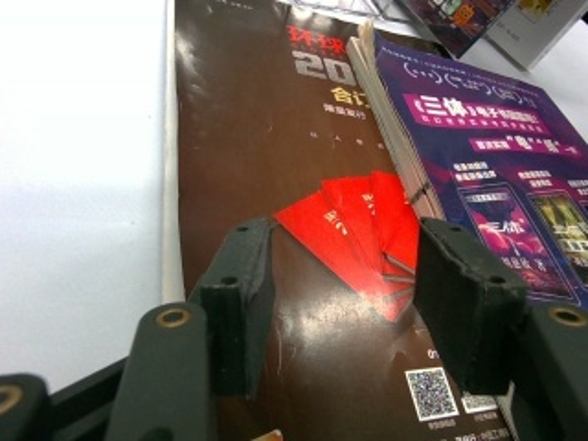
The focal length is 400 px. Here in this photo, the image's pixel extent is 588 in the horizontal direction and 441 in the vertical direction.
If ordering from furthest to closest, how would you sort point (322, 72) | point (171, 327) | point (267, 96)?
point (322, 72), point (267, 96), point (171, 327)

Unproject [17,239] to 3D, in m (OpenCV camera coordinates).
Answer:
(-0.087, 0.006, 0.130)

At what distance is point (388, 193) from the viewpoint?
0.189m

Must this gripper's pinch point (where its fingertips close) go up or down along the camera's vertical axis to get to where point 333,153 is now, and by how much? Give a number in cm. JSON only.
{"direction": "up", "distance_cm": 4.0}

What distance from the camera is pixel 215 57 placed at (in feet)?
0.684

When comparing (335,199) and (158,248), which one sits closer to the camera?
(158,248)

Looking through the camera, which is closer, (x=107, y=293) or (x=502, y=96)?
(x=107, y=293)

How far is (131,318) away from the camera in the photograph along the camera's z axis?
126mm

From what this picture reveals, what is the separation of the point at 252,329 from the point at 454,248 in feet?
0.149

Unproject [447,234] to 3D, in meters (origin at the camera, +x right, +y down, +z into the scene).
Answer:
(0.036, 0.003, 0.091)

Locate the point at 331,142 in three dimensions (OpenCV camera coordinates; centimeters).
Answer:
(1.9, -3.9, 19.8)

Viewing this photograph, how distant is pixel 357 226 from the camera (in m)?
0.170

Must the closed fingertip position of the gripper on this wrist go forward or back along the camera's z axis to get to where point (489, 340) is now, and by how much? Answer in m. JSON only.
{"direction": "back", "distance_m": 0.041}

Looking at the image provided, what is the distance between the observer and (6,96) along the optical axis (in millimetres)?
161

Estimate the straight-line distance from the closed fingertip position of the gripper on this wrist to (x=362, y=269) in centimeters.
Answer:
4.8

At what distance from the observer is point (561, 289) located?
0.578 feet

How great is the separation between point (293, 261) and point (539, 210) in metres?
0.145

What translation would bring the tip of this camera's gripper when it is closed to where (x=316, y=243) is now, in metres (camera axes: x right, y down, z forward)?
(-0.006, 0.002, 0.046)

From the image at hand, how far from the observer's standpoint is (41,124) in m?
0.158

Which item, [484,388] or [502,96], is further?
[502,96]

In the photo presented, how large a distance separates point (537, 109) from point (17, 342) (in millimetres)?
325

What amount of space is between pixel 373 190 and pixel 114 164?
111mm

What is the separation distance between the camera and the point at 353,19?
0.969 ft

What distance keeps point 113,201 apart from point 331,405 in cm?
10.4

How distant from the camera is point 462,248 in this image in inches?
3.29

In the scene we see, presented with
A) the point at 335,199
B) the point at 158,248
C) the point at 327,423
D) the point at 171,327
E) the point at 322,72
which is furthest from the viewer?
the point at 322,72

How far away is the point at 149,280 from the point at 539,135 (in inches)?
10.09
